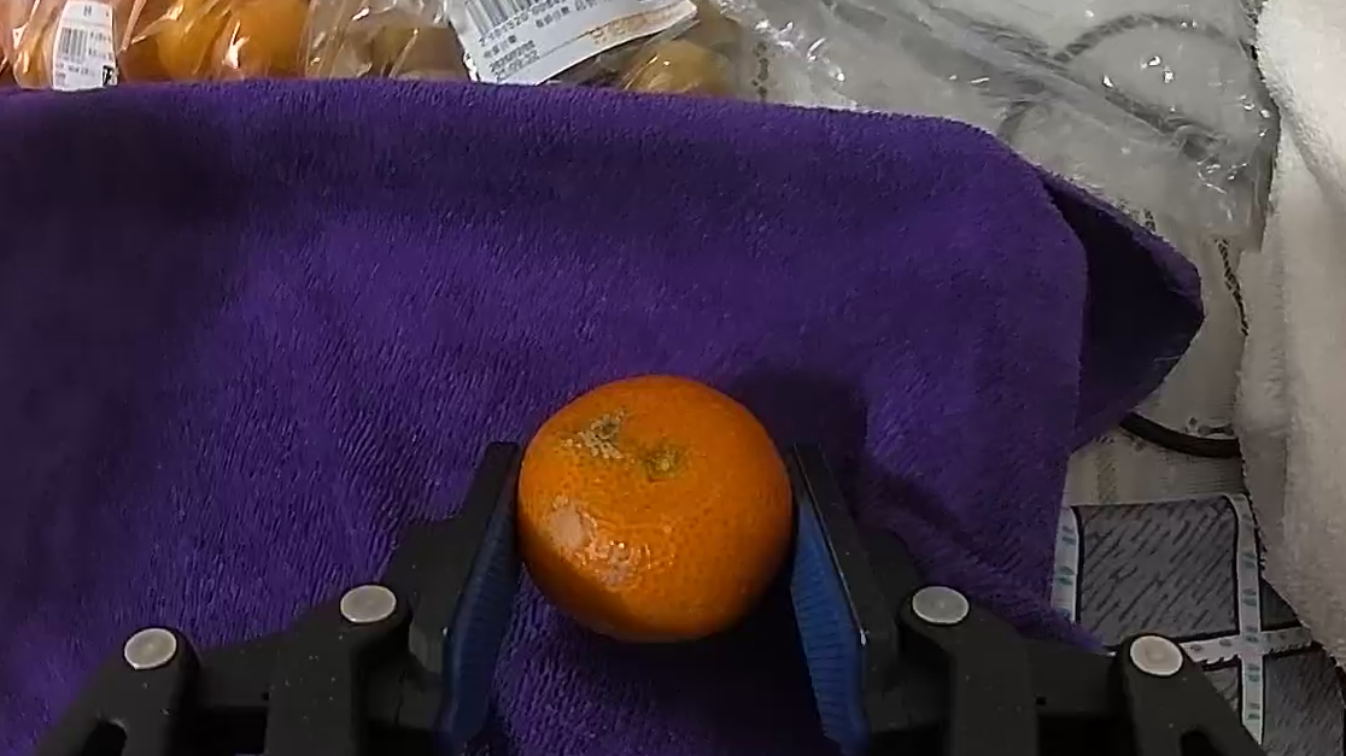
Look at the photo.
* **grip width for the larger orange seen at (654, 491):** 3.9 cm
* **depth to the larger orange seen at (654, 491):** 9.7 cm
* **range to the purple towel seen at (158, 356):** 15.1 cm
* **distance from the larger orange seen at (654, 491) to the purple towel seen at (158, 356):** 13.2 cm
